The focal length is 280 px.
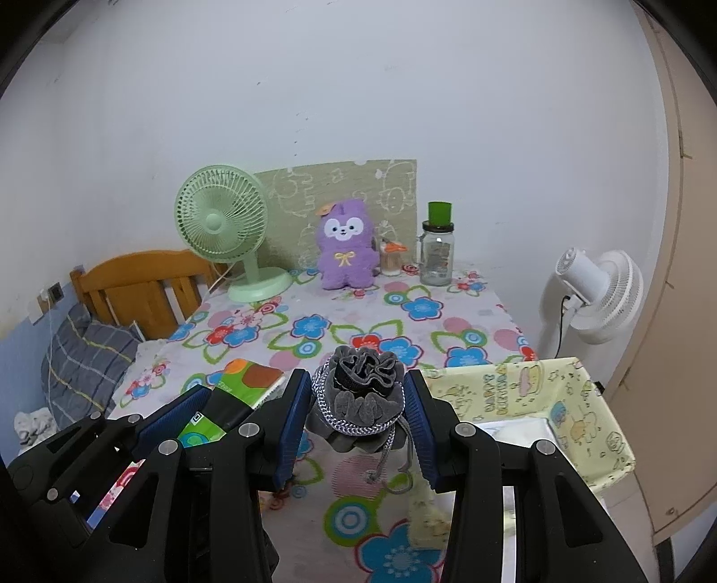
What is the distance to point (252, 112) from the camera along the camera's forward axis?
21.79 inches

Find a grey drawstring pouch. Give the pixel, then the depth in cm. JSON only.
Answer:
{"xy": [359, 394], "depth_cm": 10.5}

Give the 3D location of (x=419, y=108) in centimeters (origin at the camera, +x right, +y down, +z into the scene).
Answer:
(15.5, -48.8, 53.8)

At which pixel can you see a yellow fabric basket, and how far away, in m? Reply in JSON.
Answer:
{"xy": [538, 394], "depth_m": 0.252}

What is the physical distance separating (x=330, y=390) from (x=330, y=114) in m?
0.69

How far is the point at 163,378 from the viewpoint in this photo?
0.40 meters

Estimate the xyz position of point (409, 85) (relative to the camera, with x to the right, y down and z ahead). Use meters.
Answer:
(0.131, -0.545, 0.507)

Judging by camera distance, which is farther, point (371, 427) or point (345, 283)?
point (345, 283)

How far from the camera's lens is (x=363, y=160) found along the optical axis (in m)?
0.62

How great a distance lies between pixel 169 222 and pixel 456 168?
0.87 metres

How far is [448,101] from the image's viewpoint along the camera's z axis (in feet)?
1.70

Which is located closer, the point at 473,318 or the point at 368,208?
the point at 473,318

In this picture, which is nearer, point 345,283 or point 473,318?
point 473,318

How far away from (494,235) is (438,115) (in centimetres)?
35.8

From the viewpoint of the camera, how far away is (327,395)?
108 millimetres

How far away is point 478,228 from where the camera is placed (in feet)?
2.23

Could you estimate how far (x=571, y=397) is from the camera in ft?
0.74

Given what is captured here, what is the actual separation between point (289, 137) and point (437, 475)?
0.74 metres

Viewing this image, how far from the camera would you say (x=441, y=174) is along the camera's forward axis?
62.0cm
